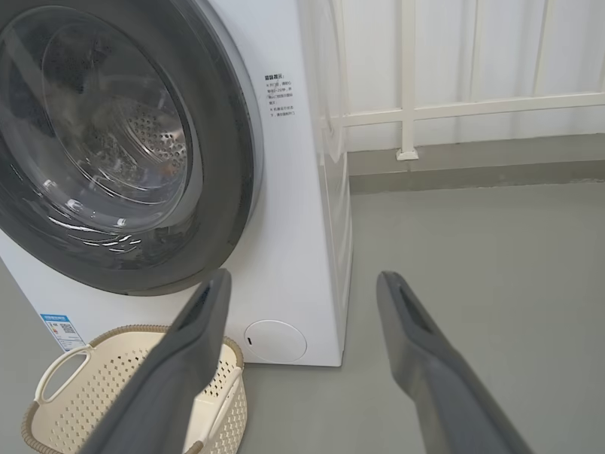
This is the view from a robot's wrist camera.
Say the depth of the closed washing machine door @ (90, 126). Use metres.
around 0.498 metres

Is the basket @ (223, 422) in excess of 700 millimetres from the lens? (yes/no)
no

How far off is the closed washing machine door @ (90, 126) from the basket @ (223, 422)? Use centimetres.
around 43.4 centimetres

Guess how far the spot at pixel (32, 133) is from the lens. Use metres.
around 0.515 metres

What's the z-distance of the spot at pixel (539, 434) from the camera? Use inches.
around 19.4 inches

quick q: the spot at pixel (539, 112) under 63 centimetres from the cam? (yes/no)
no

